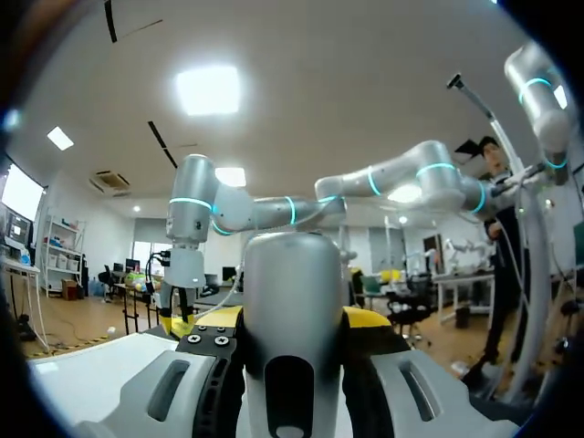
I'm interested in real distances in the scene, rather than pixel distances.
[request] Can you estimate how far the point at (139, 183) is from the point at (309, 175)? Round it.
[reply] Around 3.4 meters, point to point.
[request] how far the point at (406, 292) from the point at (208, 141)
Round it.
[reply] The distance is about 3.0 meters.
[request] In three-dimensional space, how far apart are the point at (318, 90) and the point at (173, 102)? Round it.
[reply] That's roughly 1.5 meters.
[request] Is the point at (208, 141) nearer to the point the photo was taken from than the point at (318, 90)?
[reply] No
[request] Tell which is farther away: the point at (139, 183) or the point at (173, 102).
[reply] The point at (139, 183) is further away.
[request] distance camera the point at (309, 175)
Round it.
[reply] The camera is 3.2 meters from the point at (309, 175).
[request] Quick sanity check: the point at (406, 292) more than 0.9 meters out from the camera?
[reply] Yes
